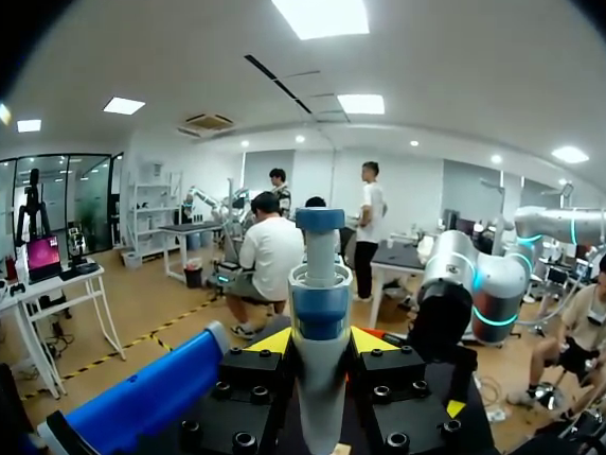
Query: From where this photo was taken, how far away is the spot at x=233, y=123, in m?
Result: Its depth is about 3.89 metres.
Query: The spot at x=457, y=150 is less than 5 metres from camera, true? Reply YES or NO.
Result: YES
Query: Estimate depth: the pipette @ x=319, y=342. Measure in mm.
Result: Depth: 91 millimetres.
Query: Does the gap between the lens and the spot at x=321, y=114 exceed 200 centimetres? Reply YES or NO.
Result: YES
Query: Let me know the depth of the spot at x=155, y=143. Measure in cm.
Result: 384 centimetres, roughly.
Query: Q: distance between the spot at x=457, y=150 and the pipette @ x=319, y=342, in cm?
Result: approx 479 centimetres
